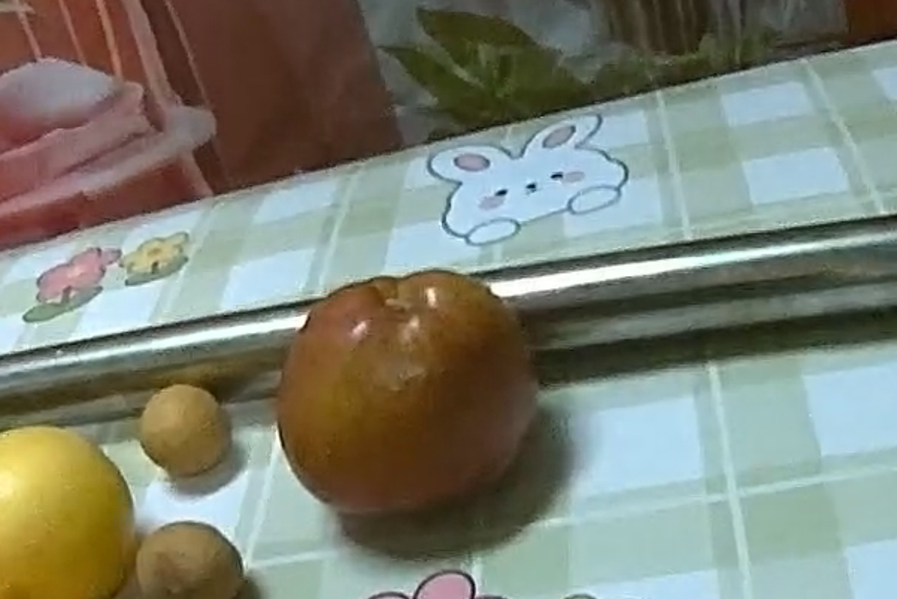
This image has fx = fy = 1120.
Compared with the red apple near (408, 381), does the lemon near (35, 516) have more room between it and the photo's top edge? Yes
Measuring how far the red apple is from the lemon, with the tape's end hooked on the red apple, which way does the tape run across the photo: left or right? Left
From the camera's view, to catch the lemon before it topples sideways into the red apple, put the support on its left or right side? Right
